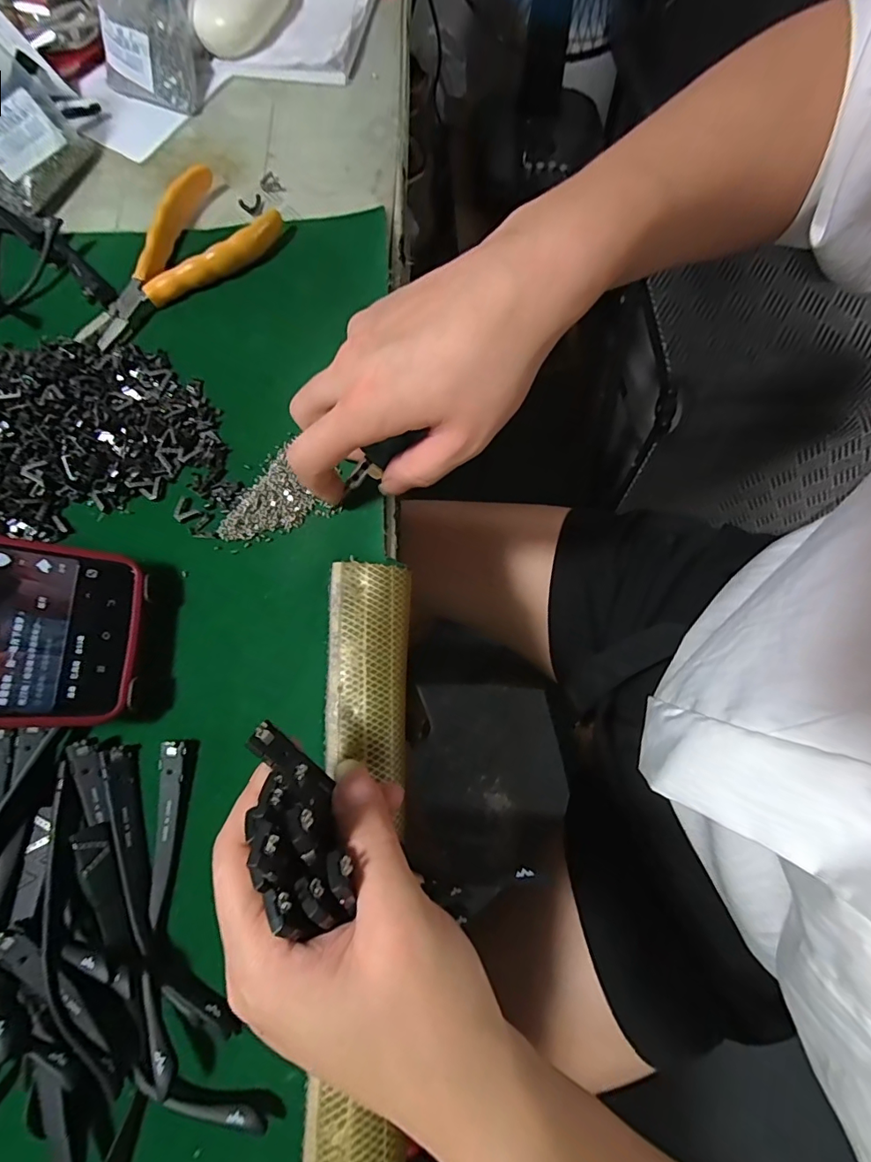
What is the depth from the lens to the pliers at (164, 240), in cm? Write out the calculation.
Edge pixels: (209, 168), (98, 349)
Physical size across the view: about 13.6 cm
Size in the image = sqrt((209 - 98)^2 + (349 - 168)^2) = 212 px
Focal length: about 490 px
Depth = focal length * physical size / size in the image = 490 * 13.6 / 212 = 31.4 cm
